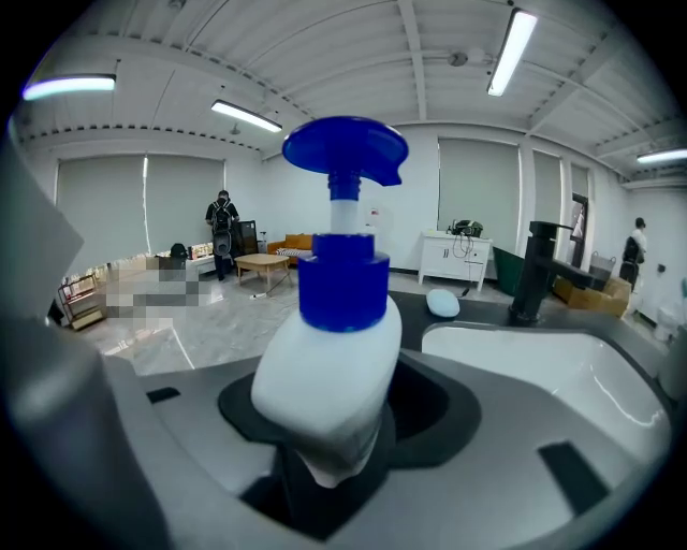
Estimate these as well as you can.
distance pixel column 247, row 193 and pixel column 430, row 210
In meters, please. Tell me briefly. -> ~4.11 meters
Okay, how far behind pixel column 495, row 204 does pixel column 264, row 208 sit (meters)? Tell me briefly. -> Depth difference is 1.73 meters.
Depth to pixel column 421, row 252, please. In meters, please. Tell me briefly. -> 2.76 meters from the camera.
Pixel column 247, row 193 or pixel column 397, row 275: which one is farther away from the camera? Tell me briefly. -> Pixel column 247, row 193 lies farther out.
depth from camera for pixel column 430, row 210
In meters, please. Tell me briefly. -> Roughly 2.53 meters.
